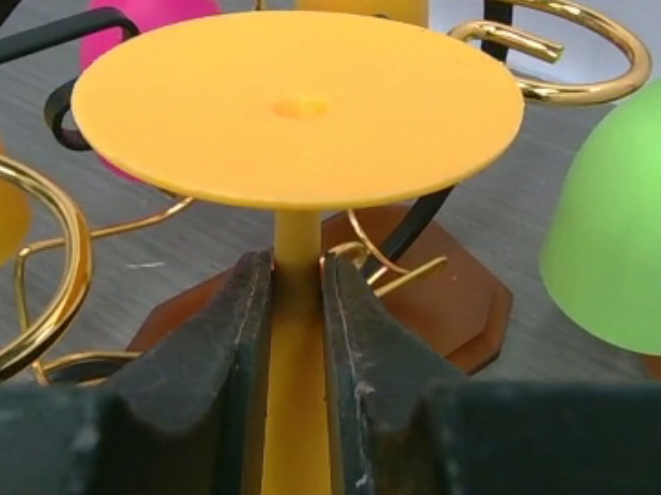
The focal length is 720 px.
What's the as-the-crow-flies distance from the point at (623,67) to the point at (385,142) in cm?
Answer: About 52.7 centimeters.
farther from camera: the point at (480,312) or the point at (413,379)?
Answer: The point at (480,312).
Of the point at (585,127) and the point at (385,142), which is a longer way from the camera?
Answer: The point at (585,127).
